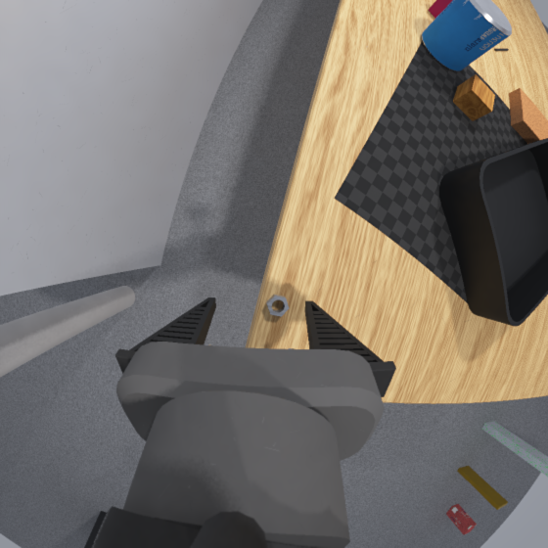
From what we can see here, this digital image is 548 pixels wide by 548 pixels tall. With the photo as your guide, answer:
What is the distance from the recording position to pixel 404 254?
0.239 metres

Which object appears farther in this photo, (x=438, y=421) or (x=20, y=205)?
(x=438, y=421)

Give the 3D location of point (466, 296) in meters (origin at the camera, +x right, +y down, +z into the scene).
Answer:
(0.218, 0.025, 0.253)

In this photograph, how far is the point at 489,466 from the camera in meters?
1.396

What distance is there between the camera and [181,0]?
1.146 feet

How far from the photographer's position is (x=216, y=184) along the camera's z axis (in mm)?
983

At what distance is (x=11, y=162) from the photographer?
7.34 inches

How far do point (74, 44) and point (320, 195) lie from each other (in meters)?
0.379

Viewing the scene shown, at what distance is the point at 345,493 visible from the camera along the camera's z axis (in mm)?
1191

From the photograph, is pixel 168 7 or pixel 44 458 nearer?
pixel 168 7

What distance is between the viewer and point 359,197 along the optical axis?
229 millimetres

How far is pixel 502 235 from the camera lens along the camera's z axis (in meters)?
0.253

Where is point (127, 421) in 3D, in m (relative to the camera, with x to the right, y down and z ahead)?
(-0.687, 0.691, 1.011)

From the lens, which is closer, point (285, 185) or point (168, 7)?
point (168, 7)

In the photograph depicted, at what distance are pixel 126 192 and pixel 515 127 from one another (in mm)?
755

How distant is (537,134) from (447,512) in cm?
286.8

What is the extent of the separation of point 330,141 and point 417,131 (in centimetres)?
10.6

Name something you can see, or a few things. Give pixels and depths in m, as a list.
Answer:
- bin (514, 226): 0.255 m
- nut (282, 309): 0.224 m
- box (526, 117): 0.223 m
- cube (474, 98): 0.206 m
- can (458, 43): 0.180 m
